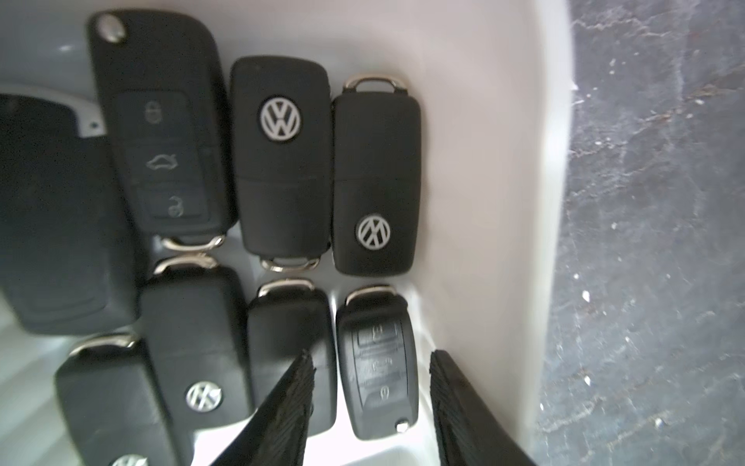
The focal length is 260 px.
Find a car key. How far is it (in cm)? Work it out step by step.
Position in the image: (373, 322)
Edge pixels: (368, 287), (387, 435)
Apparent span = sqrt((387 - 368)^2 + (435 - 287)^2) = 149 px
Real span: about 6.4 cm
Distance = focal length * real span / apparent span = 260 * 6.4 / 149 = 11.2 cm
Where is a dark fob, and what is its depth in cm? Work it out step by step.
Position in the image: (280, 91)
Edge pixels: (233, 163), (331, 159)
Apparent span = sqrt((331 - 233)^2 + (163 - 159)^2) = 98 px
Real span: about 3.1 cm
Distance = focal length * real span / apparent span = 260 * 3.1 / 98 = 8.2 cm
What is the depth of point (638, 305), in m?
0.153
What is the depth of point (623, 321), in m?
0.154
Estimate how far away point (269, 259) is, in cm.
9.9
